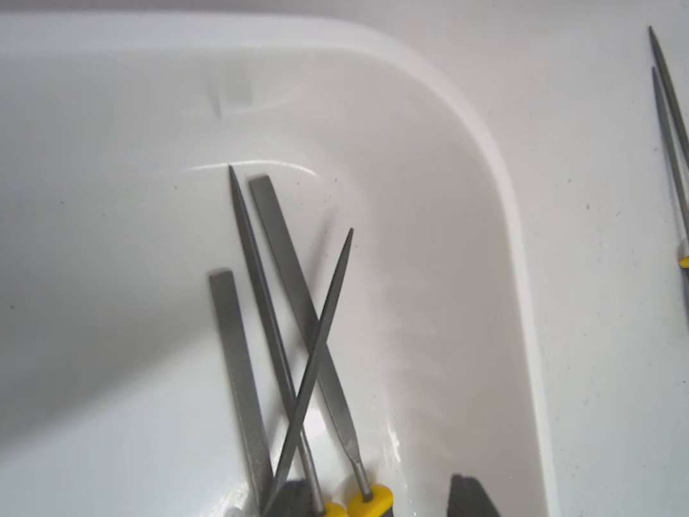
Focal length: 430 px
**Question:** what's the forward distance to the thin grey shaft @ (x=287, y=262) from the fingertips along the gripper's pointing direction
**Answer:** ~7.5 cm

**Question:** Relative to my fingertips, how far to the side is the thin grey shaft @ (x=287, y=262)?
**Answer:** Left 2.2 cm

